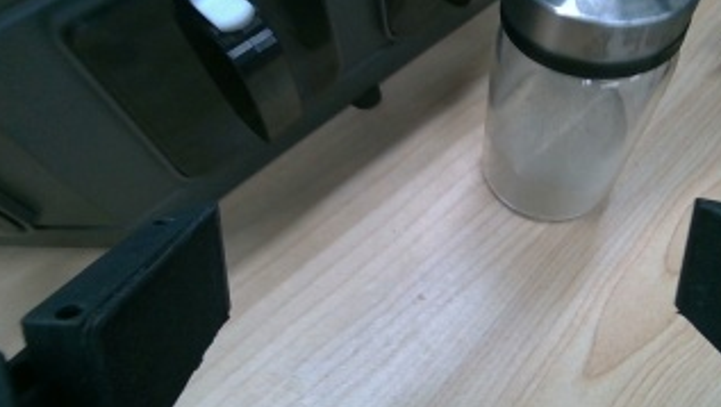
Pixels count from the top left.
depth check: the jar @ (581, 89) vs the spot at (481, 205), which is farther Answer: spot at (481, 205)
depth check: the spot at (499, 358) vs the spot at (537, 89), which is farther Answer: spot at (499, 358)
depth check: the spot at (496, 101) vs the spot at (633, 164), which is farther Answer: spot at (633, 164)
For this image, determine the depth of the spot at (487, 362). Answer in cm. Digits only. Answer: 18.7
Estimate the camera's range to the spot at (385, 283). Answer in cm. Digits only. Answer: 20.9
Tell me the distance between the jar @ (581, 89) and the spot at (537, 89). Answer in cm. Digits only. Answer: 1.4
